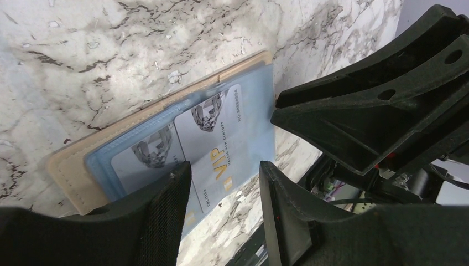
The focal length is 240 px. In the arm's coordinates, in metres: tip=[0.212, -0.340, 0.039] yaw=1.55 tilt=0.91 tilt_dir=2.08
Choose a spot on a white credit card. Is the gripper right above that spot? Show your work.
White credit card: at (210, 127)
Spot straight below the gripper: (202, 154)
Error right in the image ≈ 0.010 m
Error up in the image ≈ 0.016 m
Image right, in the arm's axes = (cos(yaw), sin(yaw)) = (cos(1.55), sin(1.55)) = (0.021, 1.000)
Image up, in the arm's axes = (-sin(yaw), cos(yaw)) = (-1.000, 0.021)
Move = error right × image right + error up × image up = 0.010 × (0.021, 1.000) + 0.016 × (-1.000, 0.021) = (-0.016, 0.010) m
New position = tip + move = (0.212, -0.340) + (-0.016, 0.010) = (0.196, -0.330) m
Distance to move = √((-0.016)² + 0.010²) = 0.019 m
Lined up (within 0.02 m)? 0.019 < 0.02, so yes
